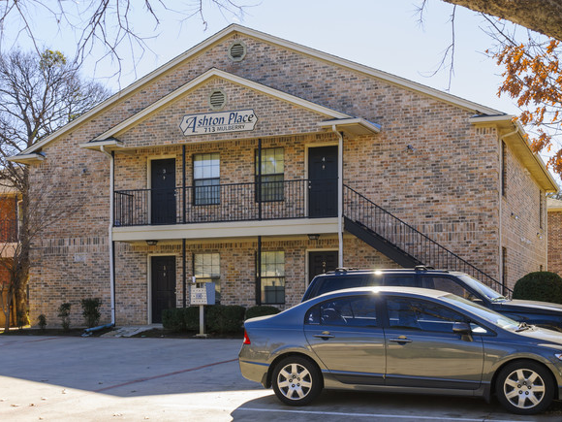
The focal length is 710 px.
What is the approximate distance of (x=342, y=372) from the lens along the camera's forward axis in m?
8.48

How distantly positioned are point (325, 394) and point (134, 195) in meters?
14.0

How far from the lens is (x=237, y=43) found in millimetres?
21980

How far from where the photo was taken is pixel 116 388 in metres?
10.5

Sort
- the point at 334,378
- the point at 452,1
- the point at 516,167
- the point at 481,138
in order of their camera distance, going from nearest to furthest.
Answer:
the point at 452,1
the point at 334,378
the point at 481,138
the point at 516,167

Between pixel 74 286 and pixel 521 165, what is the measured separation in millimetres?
15094

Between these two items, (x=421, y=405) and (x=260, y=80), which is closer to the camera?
(x=421, y=405)

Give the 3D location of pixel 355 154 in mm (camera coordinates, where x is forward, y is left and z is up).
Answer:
(19825, -2082, 1579)

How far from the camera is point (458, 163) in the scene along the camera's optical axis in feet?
61.3

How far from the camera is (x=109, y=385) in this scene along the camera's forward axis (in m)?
10.8

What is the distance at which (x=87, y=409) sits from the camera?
29.2 ft

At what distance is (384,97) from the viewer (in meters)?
19.7

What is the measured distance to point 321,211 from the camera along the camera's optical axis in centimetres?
2003

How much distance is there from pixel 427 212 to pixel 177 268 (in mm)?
7863

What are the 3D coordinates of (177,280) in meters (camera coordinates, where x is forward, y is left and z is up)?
(21.72, 3.16, -2.14)

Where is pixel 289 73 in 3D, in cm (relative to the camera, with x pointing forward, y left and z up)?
(2114, -25, 411)

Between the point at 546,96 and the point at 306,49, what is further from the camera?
the point at 306,49

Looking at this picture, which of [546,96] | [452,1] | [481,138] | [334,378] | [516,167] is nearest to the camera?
[452,1]

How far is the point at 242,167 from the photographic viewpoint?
2109cm

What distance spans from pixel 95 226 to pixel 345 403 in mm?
15406

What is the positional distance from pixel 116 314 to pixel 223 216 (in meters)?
4.68

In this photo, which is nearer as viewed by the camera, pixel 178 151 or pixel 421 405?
pixel 421 405

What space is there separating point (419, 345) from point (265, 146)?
13234 millimetres
